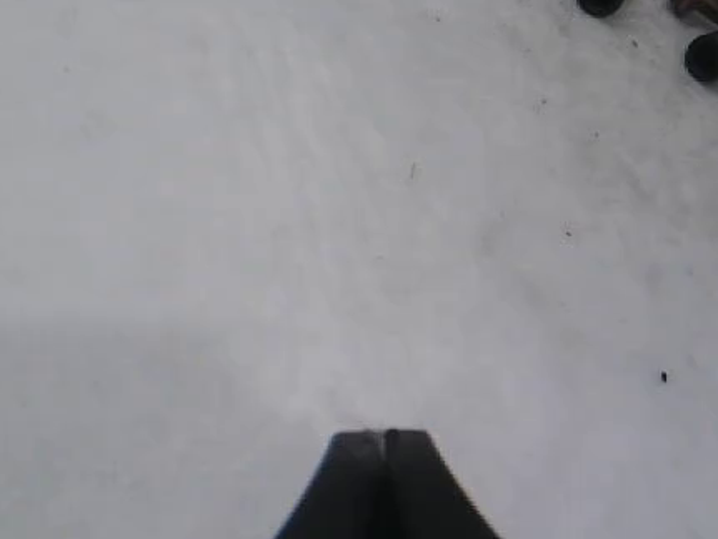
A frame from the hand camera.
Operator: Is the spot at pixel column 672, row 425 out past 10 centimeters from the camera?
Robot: Yep.
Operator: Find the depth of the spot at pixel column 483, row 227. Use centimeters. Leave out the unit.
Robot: 24.5
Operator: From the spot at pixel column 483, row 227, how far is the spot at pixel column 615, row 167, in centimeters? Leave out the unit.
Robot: 6.4
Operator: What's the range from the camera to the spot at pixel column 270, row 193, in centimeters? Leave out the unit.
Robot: 22.5
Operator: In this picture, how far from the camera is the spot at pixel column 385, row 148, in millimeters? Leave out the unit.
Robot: 248
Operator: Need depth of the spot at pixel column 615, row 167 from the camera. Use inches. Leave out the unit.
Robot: 11.0
